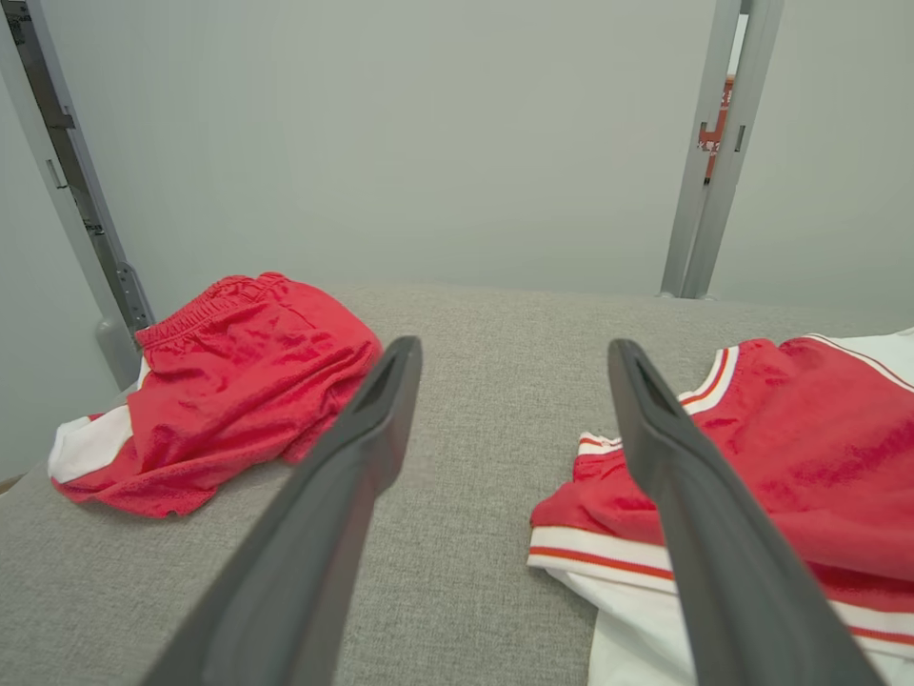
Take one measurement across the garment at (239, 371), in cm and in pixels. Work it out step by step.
True size ≈ 19.2 cm
Edge pixels: (126, 510), (310, 286)
Size in pixels = √((310 − 126)² + (510 − 286)²) = 290 px
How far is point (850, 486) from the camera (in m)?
0.231
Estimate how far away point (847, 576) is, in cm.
18.7
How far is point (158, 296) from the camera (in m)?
0.860
